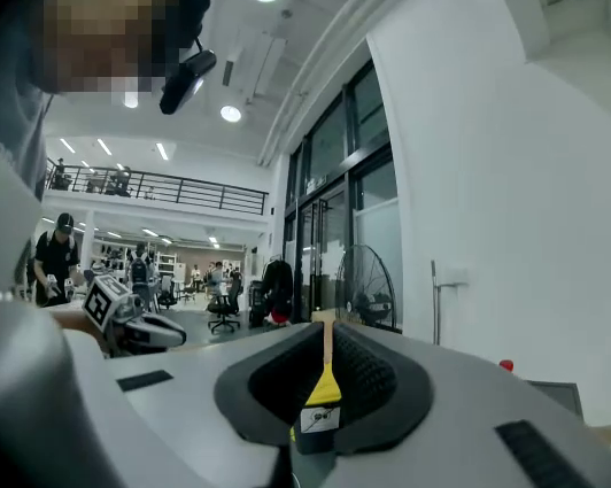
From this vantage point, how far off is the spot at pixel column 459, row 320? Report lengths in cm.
The camera is 65.5 cm from the spot at pixel column 459, row 320.
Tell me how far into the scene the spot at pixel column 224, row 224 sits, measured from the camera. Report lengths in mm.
Somewhere near 4945 mm.
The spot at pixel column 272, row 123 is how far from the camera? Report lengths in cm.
It's about 416.3 cm away.
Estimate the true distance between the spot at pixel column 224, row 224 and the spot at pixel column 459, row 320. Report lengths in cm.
My estimate is 542.5 cm.
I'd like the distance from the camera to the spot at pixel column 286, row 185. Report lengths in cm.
Around 464.2 cm.
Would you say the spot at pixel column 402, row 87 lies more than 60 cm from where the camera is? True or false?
true
